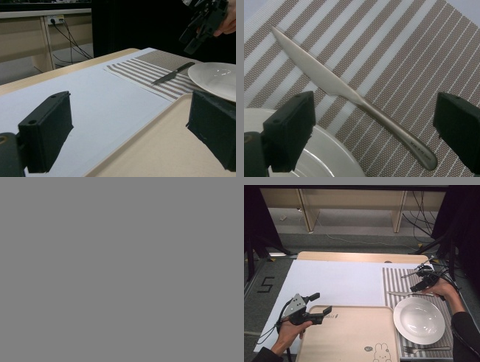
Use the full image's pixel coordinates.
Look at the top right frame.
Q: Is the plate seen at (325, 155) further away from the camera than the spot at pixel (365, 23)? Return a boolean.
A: False
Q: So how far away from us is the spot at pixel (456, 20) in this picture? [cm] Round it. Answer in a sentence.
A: It's about 20 cm away.
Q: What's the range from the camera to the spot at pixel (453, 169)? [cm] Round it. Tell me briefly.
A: Depth: 18 cm.
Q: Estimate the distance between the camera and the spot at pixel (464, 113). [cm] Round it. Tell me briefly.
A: Roughly 7 cm.
